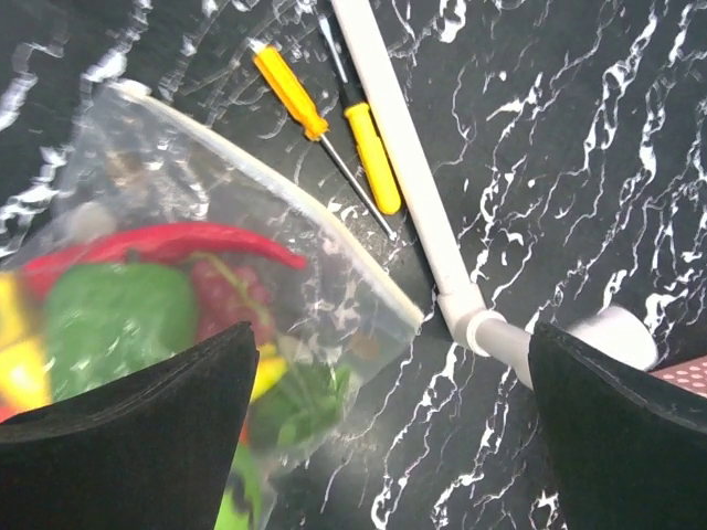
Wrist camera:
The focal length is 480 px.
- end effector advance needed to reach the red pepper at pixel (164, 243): 0.124 meters
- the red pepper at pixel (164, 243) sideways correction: Left by 0.142 meters
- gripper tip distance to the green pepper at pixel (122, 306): 0.149 meters
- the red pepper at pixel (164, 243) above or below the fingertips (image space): Above
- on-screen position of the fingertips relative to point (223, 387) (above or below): Above
